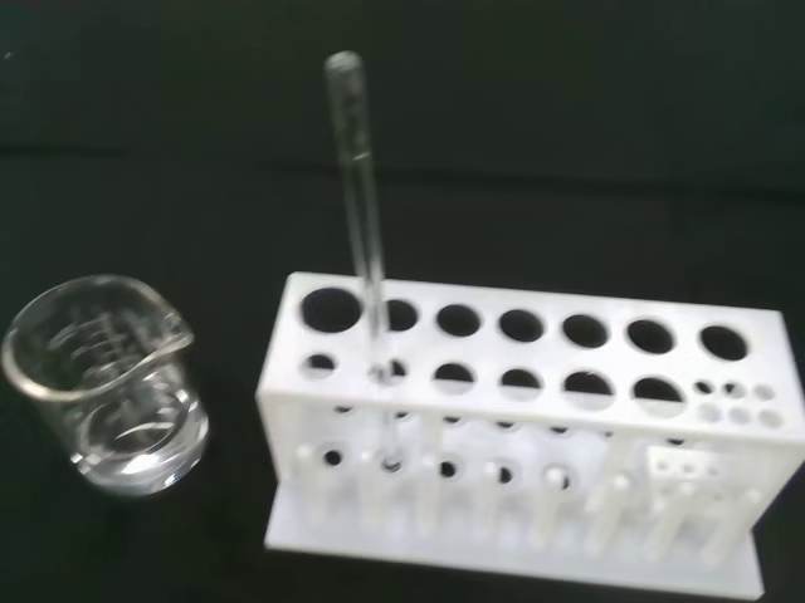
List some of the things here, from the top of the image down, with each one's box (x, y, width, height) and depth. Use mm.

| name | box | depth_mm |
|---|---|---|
| glass stirring rod | [325, 52, 76, 419] | 197 |
| white test tube rack | [257, 274, 548, 325] | 322 |
| clear glass beaker | [1, 275, 207, 220] | 385 |

